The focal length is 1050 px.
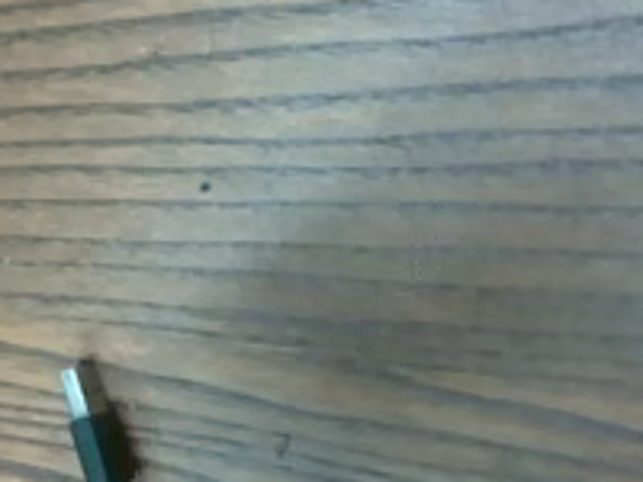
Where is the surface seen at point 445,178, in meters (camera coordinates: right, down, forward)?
(0.024, -0.013, 0.232)

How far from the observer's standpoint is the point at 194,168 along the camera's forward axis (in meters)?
0.239

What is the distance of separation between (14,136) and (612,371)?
0.142 meters

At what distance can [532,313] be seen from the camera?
0.761ft

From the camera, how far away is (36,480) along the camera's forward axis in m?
0.251

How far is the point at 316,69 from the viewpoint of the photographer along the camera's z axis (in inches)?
9.21

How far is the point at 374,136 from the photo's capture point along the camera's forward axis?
0.234 m

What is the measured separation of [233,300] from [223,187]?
0.026m

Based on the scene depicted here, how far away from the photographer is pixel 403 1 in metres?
0.230

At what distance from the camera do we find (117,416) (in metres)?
0.247

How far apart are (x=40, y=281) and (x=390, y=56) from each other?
0.311ft

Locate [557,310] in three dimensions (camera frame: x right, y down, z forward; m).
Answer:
(0.047, 0.015, 0.231)

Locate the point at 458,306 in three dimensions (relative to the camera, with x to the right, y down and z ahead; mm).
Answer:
(28, 14, 234)

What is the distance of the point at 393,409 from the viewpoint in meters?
0.238

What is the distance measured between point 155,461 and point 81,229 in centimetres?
5.8

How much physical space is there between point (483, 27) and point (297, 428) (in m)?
0.094

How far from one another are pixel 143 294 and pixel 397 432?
6.6cm

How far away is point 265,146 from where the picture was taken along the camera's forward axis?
23.7 cm
